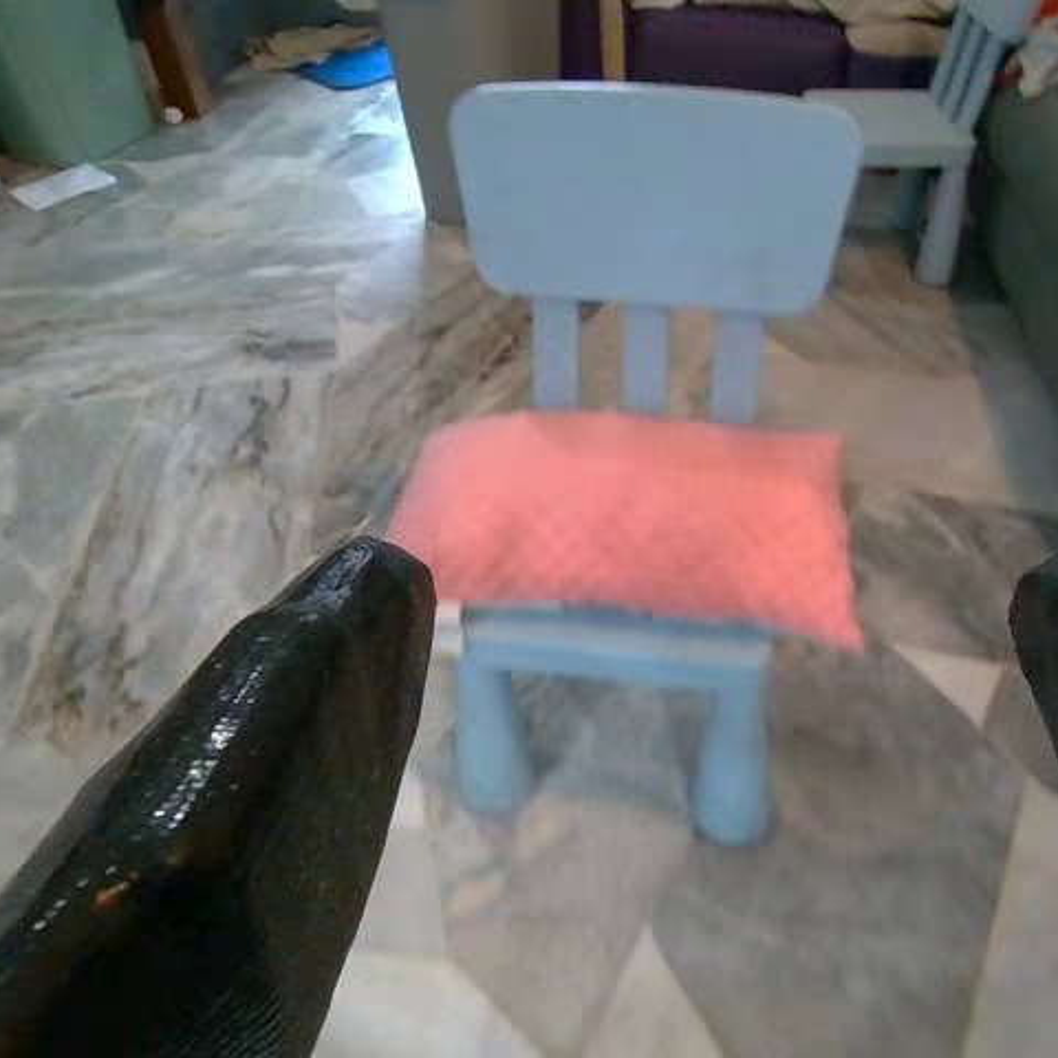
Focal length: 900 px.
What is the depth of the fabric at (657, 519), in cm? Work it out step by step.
Real size: about 41.3 cm
Edges: (404, 491), (846, 541)
Size in pixels = sqrt((846 - 404)^2 + (541 - 491)^2) = 445 px
Distance = focal length * real size / size in pixels = 900 * 41.3 / 445 = 83.5 cm
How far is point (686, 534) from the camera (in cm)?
77.8
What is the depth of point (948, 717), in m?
1.079
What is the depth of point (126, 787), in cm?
6.0
